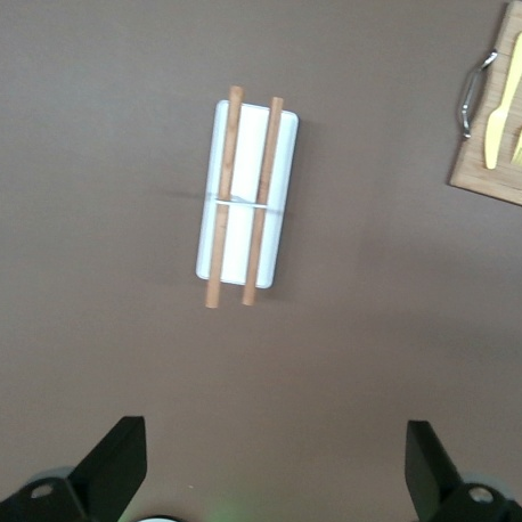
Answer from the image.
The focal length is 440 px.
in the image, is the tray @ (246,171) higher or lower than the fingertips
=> higher
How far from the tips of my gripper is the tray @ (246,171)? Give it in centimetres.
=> 40.2 cm
